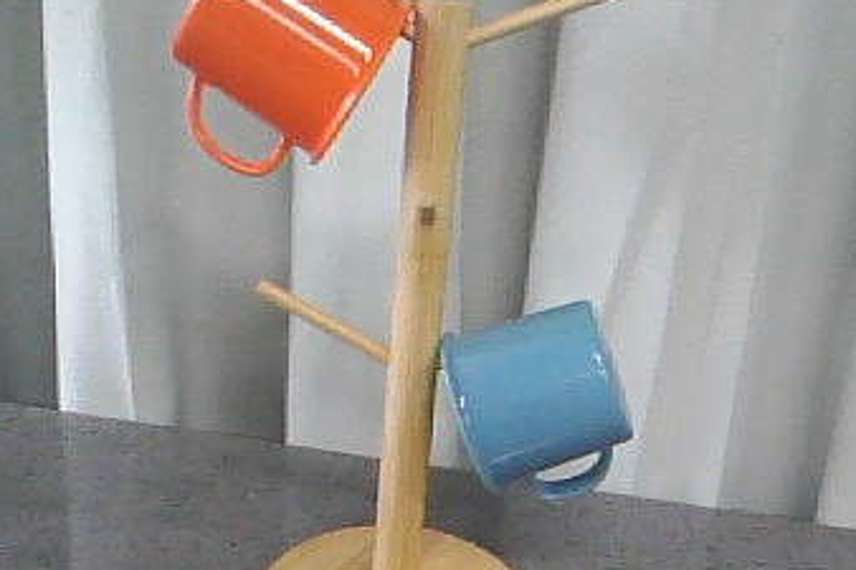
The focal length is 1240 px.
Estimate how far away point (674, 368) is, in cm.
69.8
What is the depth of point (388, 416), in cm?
55.7
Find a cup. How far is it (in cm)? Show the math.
Pixel: (287, 31)
Edges: (191, 3), (353, 106)
Span in the image = sqrt((353 - 191)^2 + (106 - 3)^2) = 192 px
Physical span ≈ 6.9 cm
Depth = focal length * physical span / span in the image = 1240 * 6.9 / 192 = 44.6 cm
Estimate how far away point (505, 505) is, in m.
0.710
